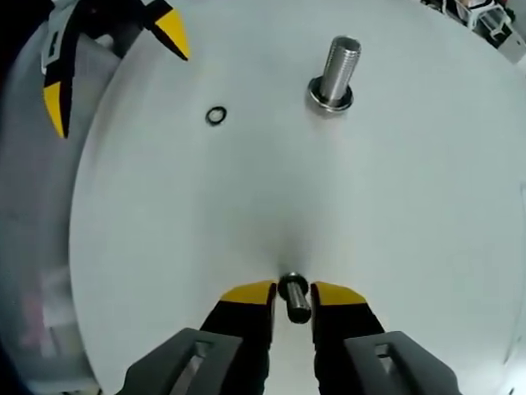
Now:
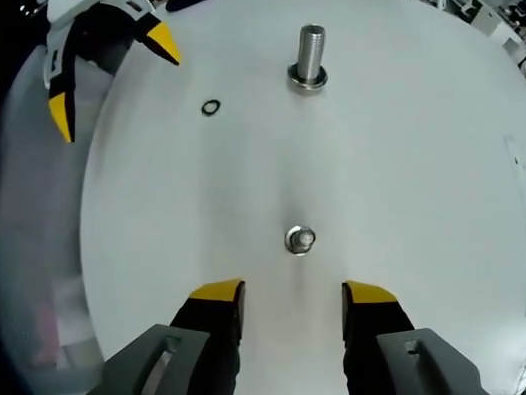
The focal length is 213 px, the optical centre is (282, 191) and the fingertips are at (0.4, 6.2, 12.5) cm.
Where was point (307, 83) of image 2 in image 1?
[329, 104]
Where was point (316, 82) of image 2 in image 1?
[339, 104]
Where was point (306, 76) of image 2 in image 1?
[329, 96]
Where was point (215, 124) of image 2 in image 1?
[220, 134]
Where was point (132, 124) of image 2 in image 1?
[131, 120]
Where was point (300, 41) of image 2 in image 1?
[329, 53]
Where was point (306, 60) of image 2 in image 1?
[333, 77]
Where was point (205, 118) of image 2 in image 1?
[210, 128]
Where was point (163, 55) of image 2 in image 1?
[171, 47]
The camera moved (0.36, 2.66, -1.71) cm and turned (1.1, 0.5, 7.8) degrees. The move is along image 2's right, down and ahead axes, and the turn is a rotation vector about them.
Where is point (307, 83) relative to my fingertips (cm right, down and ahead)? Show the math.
Same point in image 1: (329, 104)
Lens distortion: too large to triangulate
Estimated depth ≈ 17.1 cm
Right of the camera ≈ 2.2 cm
Down from the camera ≈ -9.6 cm
From the fingertips = (right, down, depth) - fingertips = (2.2, -9.6, 17.1) - (0.4, 6.2, 12.5) = (1.8, -15.8, 4.6) cm
Would closing now pinch that exact spot? no
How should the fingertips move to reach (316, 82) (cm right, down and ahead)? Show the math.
Same point in image 1: (339, 104)
Lens distortion: too large to triangulate
Estimated depth ≈ 17.2 cm
Right of the camera ≈ 3.1 cm
Down from the camera ≈ -9.8 cm
From the fingertips = (right, down, depth) - fingertips = (3.1, -9.8, 17.2) - (0.4, 6.2, 12.5) = (2.7, -16.0, 4.7) cm
Would closing now pinch that exact spot? no
